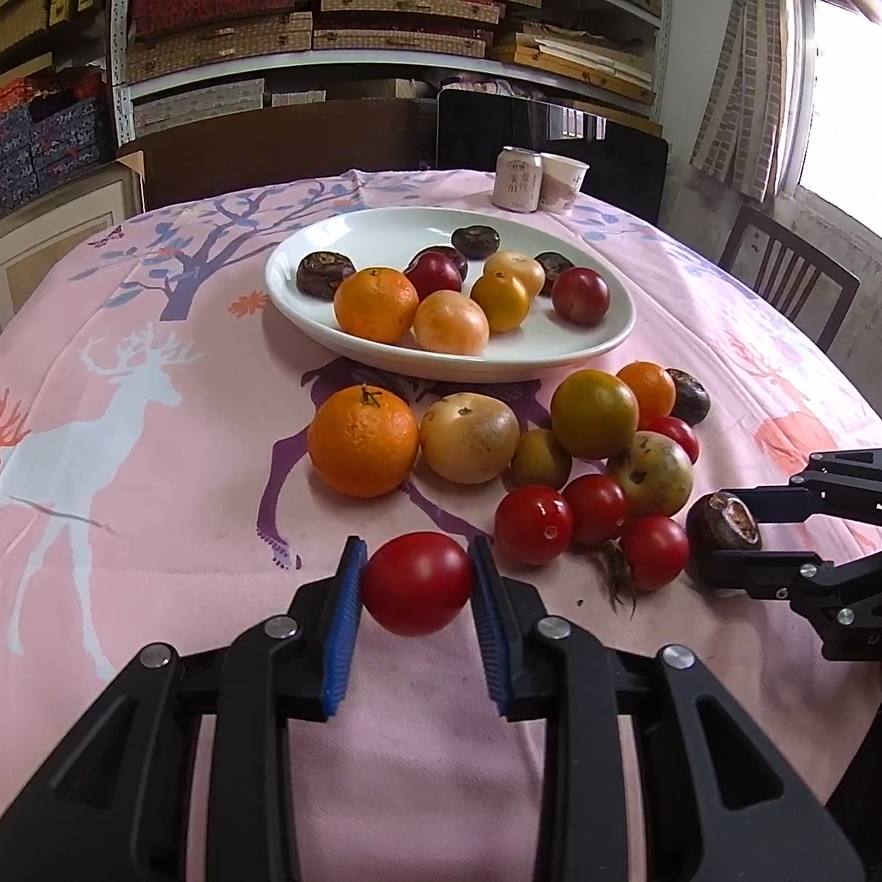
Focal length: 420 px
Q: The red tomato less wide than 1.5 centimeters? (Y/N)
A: N
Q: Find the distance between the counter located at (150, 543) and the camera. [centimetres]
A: 14.6
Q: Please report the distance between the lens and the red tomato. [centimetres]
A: 10.2
